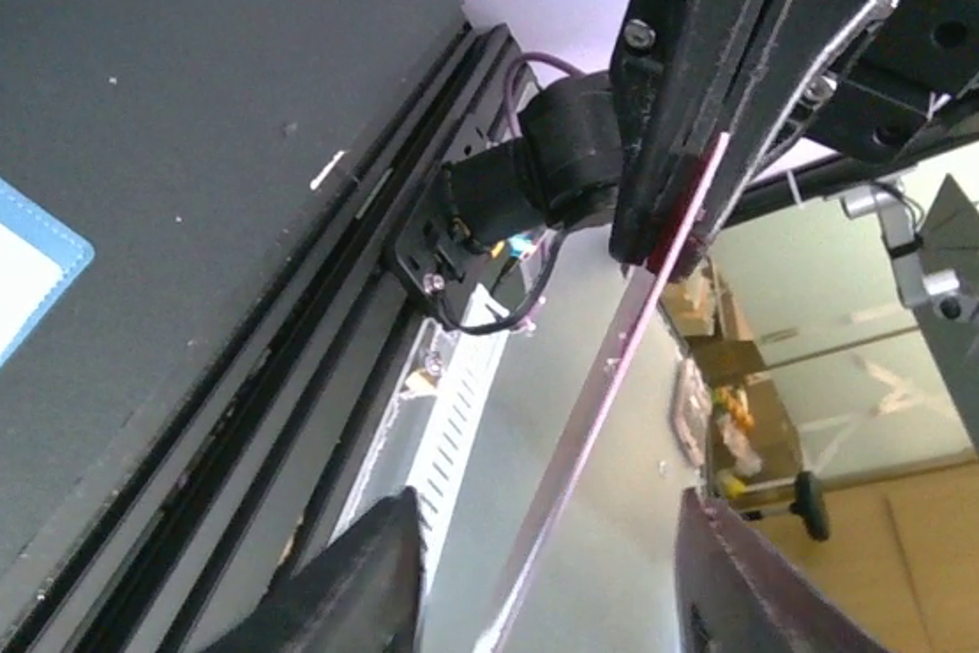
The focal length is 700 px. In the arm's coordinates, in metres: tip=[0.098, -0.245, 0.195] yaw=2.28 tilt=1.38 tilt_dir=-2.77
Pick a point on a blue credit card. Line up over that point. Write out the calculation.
Blue credit card: at (34, 256)
Spot straight below the gripper: left of the picture
Gap right in the picture: about -0.034 m (measured parallel to the ground, though from here the point appears right of the landing spot)
Gap up in the picture: about 0.111 m
Picture right, in the arm's axes = (cos(yaw), sin(yaw)) = (cos(2.28), sin(2.28)) = (-0.651, 0.759)
Picture up, in the arm's axes = (-sin(yaw), cos(yaw)) = (-0.759, -0.651)
Move = gap right * picture right + gap up * picture up = -0.034 * (-0.651, 0.759) + 0.111 * (-0.759, -0.651) = (-0.062, -0.098) m
Goal = tip + move = (0.098, -0.245) + (-0.062, -0.098) = (0.036, -0.343) m
Length of the move = sqrt((-0.062)^2 + (-0.098)^2) = 0.116 m
Lined up before the move (within 0.02 m)? 0.116 >= 0.02, so no
